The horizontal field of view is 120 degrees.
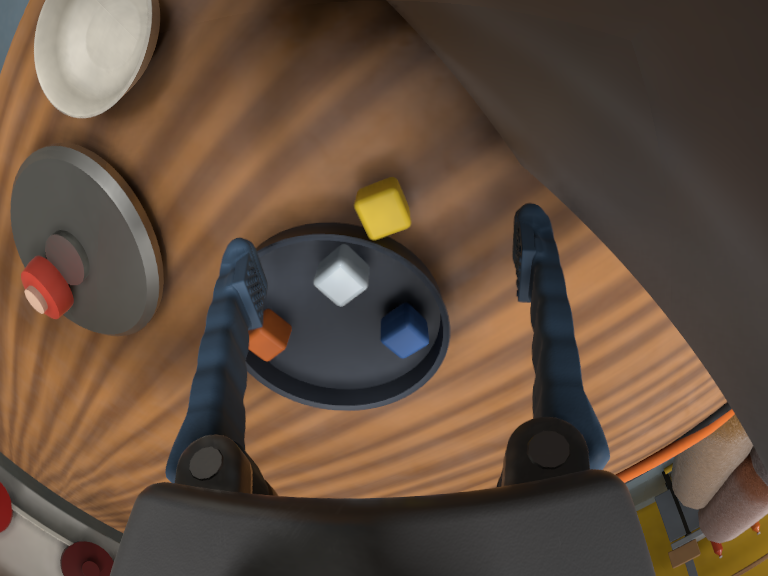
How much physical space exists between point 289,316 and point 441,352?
123mm

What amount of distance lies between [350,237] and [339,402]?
0.557 ft

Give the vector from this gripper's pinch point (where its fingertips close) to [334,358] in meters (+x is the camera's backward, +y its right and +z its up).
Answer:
(-0.136, -0.043, -0.082)

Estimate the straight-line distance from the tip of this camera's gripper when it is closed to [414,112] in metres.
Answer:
0.09

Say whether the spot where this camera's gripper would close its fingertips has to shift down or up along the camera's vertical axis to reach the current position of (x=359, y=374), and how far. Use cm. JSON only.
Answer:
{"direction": "down", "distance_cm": 9.8}

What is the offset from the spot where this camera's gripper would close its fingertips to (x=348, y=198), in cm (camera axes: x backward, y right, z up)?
(-5.8, -2.3, 3.8)

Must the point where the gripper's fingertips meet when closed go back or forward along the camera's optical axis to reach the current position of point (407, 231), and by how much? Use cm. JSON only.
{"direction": "forward", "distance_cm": 7.1}

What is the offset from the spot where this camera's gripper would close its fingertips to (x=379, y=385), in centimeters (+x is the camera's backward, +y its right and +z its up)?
(-15.4, -0.4, -11.0)

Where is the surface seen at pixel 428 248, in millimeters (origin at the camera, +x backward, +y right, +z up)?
(-254, 31, 28)

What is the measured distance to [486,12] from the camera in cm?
6.3

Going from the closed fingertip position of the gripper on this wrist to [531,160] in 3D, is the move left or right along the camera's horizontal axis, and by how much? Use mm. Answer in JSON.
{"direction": "right", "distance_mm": 73}

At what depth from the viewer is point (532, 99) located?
86mm

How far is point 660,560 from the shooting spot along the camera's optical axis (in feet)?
8.72

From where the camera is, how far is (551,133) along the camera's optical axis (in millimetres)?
94

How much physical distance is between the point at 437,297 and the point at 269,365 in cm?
16.9

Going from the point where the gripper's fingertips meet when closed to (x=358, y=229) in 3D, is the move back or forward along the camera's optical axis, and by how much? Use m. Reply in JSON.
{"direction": "forward", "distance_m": 0.061}

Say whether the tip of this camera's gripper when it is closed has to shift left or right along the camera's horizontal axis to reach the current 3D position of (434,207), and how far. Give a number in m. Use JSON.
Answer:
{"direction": "right", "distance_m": 0.033}

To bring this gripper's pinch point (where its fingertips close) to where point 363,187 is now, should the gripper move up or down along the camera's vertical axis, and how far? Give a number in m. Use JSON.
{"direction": "up", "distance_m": 0.043}

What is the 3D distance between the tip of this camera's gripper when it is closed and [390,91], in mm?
97

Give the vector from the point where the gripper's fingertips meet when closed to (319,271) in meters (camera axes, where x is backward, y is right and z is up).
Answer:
(-0.063, -0.043, -0.009)
